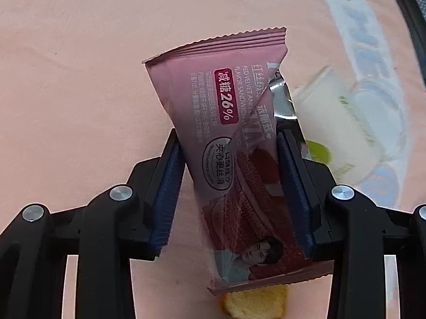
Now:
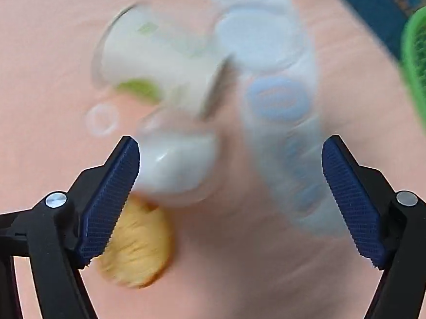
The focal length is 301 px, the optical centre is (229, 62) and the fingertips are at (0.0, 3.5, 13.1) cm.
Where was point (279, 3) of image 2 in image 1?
[396, 96]
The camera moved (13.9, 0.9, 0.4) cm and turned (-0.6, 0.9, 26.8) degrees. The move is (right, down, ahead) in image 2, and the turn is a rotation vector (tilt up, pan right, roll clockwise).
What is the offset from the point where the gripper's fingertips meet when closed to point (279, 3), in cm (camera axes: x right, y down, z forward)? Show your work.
Same point in image 1: (396, 96)
Lens distortion: too large to triangulate
Depth ≈ 32.1 cm
Right of the camera = (x − centre x) × depth / focal length = (279 − 229) × 32.1 / 301 = 5.3 cm
Down from the camera = (y − centre y) × depth / focal length = (3 − 62) × 32.1 / 301 = -6.3 cm
Offset = (right, down, depth) − fingertips = (5.3, -6.3, 32.1) − (0.0, 3.5, 13.1) = (5.3, -9.8, 19.0) cm
If I closed now, would that point be between the fingertips? no
